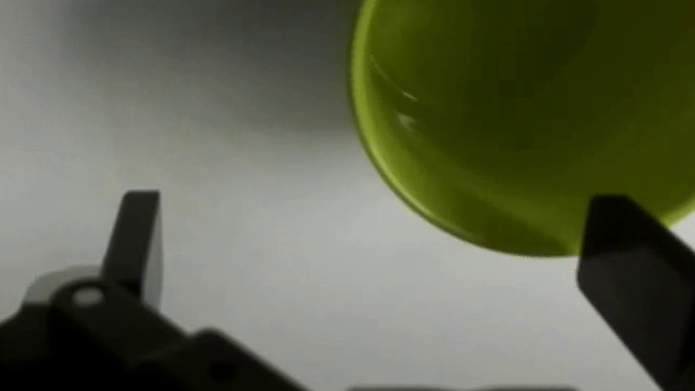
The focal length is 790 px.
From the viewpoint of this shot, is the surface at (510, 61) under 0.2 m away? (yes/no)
No
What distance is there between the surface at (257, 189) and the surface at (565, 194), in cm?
11.1
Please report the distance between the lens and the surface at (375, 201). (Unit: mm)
279
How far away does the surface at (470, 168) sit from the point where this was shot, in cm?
22.4
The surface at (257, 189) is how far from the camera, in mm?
275
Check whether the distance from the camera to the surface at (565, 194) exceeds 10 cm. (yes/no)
Yes
